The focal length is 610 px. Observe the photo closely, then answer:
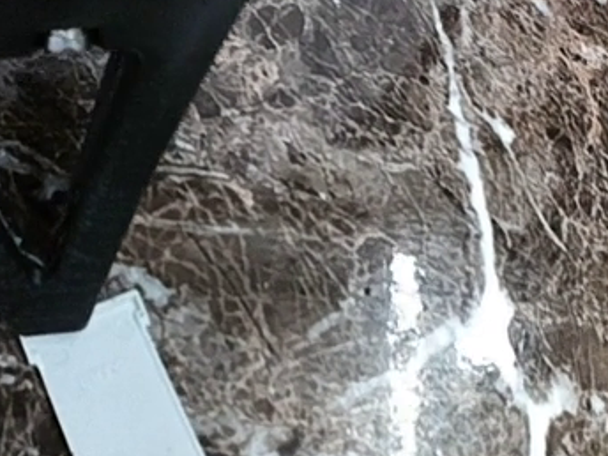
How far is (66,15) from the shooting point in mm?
70

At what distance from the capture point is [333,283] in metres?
0.137

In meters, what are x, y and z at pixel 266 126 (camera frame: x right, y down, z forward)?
(-0.009, -0.025, 0.149)

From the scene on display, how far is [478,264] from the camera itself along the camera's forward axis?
0.149 m

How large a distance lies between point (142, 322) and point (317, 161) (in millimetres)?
58

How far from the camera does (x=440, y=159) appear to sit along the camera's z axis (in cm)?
15.8

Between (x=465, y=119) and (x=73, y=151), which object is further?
(x=465, y=119)

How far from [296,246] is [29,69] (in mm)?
81

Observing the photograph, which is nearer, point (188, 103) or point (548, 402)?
point (188, 103)

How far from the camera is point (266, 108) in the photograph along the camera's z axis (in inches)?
5.94

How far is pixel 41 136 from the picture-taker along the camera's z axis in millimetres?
133

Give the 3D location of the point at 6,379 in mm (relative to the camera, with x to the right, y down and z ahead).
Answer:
(-60, 31, 111)

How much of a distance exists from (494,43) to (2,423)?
17.3cm

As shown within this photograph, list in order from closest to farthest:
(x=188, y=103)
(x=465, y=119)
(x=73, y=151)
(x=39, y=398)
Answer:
(x=188, y=103) < (x=39, y=398) < (x=73, y=151) < (x=465, y=119)

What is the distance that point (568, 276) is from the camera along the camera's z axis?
15.5cm

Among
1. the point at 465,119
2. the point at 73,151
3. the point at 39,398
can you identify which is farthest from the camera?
the point at 465,119

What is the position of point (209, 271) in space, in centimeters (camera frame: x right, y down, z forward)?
(-2.1, 0.9, 13.1)

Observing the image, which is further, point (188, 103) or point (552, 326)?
point (552, 326)

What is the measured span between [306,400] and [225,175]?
0.179ft

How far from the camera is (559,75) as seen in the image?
0.185m

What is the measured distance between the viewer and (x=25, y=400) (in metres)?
0.110

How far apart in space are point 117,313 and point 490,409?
88 mm

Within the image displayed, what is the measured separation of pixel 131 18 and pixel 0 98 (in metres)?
0.081
